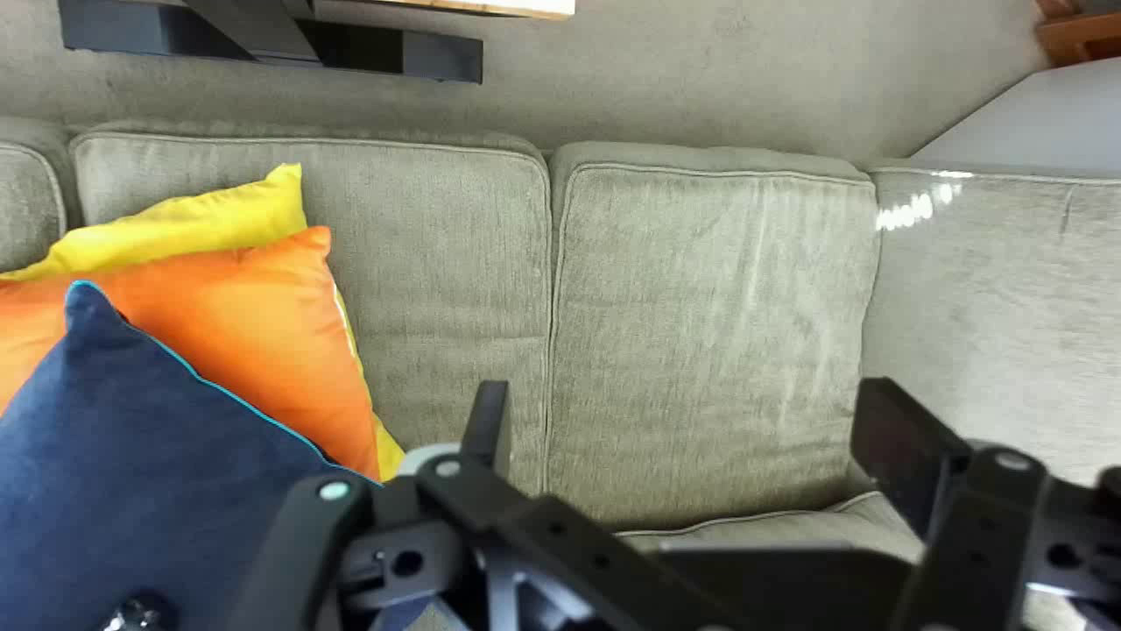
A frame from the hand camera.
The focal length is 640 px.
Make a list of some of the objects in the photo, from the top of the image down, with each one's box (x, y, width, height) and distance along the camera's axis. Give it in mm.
beige fabric sofa: [0, 119, 1121, 438], 953 mm
yellow pillow: [0, 164, 403, 315], 711 mm
orange pillow: [0, 227, 391, 254], 630 mm
dark blue pillow: [0, 282, 339, 349], 505 mm

